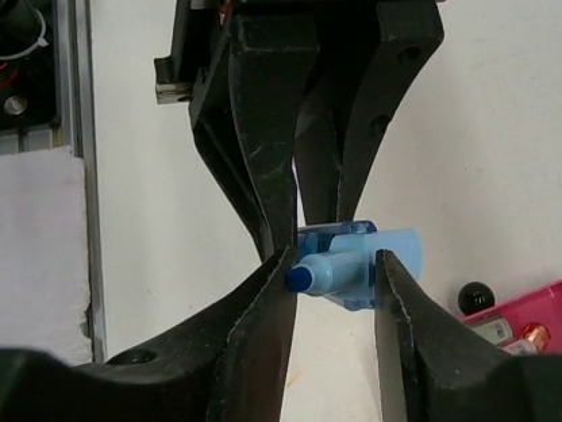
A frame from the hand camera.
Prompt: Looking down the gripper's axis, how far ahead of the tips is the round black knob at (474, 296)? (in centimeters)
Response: 13.2 cm

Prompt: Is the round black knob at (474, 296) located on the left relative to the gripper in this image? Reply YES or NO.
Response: NO

